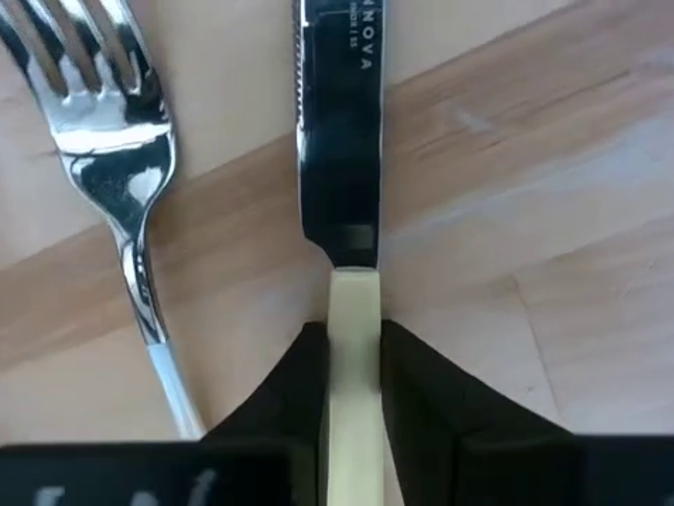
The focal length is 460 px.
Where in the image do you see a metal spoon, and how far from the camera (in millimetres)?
I don't see a metal spoon.

Tell me the distance between the spot at (474, 379) and the knife near (338, 126). Use millimetres.
About 48 millimeters, straight-line.

